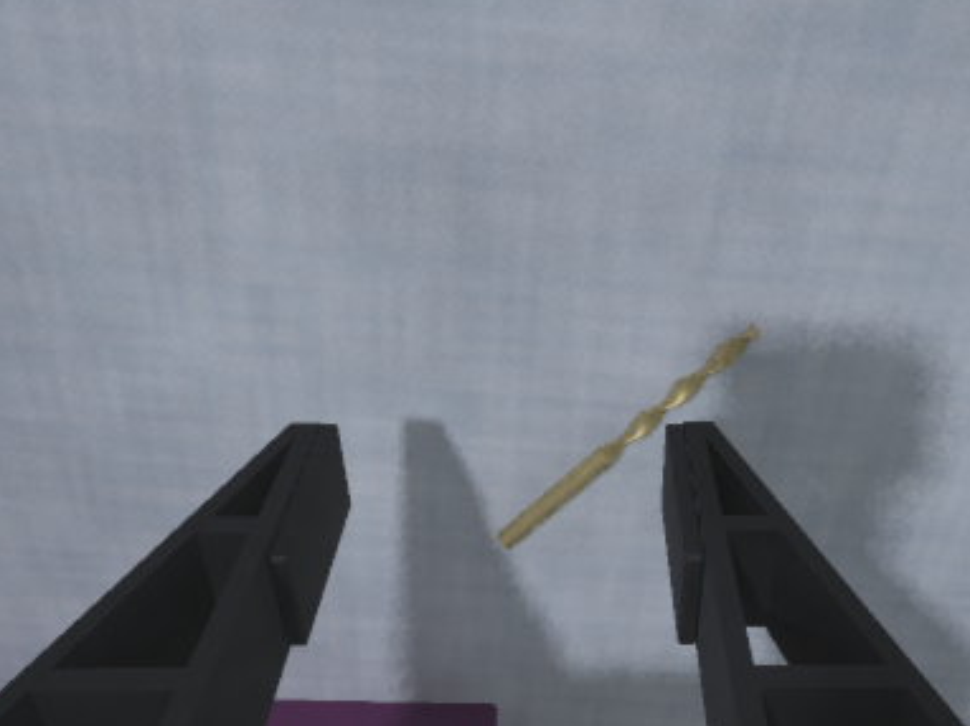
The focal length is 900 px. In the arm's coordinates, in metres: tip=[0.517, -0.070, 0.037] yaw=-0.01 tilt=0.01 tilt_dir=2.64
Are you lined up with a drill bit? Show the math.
Drill bit: pixel (615, 448)
Going straight down, the gripper lands at: (518, 349)
Gap right in the image ≈ 0.017 m
Gap up in the image ≈ -0.018 m
Image right, in the arm's axes = (cos(yaw), sin(yaw)) = (cos(-0.01), sin(-0.01)) = (1.000, -0.010)
Image up, in the arm's axes = (-sin(yaw), cos(yaw)) = (0.010, 1.000)
Move = gap right × image right + gap up × image up = 0.017 × (1.000, -0.010) + (-0.018) × (0.010, 1.000) = (0.017, -0.018) m
Target = tip + move = (0.517, -0.070) + (0.017, -0.018) = (0.534, -0.088) m
Distance to move = √(0.017² + (-0.018)²) = 0.025 m
Lined up (within 0.02 m)? 0.025 ≥ 0.02, so no
